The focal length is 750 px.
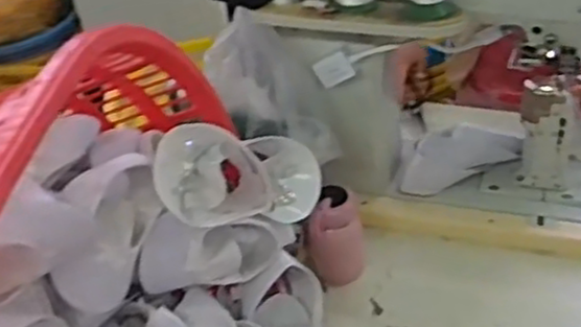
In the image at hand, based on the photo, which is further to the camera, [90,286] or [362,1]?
[362,1]

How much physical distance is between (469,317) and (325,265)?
0.217 meters

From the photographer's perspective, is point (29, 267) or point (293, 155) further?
point (293, 155)

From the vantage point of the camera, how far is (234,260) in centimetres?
84.6

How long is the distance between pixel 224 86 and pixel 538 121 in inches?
18.99

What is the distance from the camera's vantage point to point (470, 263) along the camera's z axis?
1.132 metres

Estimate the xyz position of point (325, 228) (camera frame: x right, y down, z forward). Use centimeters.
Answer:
(4.9, 8.9, 103.3)

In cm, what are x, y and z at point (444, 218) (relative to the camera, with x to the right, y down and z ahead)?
(24.6, 8.9, 117.8)

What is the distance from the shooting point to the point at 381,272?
3.692 feet

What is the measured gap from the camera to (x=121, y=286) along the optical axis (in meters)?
0.805

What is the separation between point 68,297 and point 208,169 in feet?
0.608

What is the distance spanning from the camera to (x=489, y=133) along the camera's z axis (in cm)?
122.5

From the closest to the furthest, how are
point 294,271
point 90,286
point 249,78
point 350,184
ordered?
point 90,286, point 294,271, point 249,78, point 350,184

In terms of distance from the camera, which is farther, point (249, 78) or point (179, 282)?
point (249, 78)

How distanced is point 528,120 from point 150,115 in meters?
0.587

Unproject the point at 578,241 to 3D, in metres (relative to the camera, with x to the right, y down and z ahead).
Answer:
(0.447, 0.122, 1.122)

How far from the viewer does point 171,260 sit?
815 millimetres

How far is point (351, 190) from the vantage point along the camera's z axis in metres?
1.206

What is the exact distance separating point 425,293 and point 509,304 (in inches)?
4.83

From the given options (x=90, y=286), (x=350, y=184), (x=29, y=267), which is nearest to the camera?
(x=29, y=267)

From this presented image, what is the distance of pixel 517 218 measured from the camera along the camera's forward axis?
1.144 meters

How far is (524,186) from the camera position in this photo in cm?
120.4

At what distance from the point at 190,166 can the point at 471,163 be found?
587 mm
